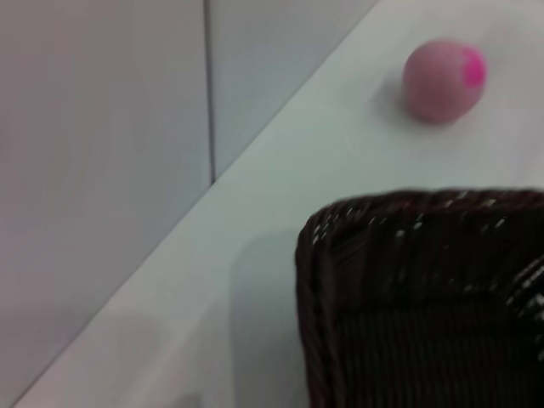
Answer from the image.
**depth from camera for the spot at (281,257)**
approximately 363 millimetres

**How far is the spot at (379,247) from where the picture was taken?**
approximately 305 millimetres

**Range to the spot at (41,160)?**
approximately 213 millimetres

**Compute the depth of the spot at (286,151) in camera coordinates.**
approximately 412 millimetres

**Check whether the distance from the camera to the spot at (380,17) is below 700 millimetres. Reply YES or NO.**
YES

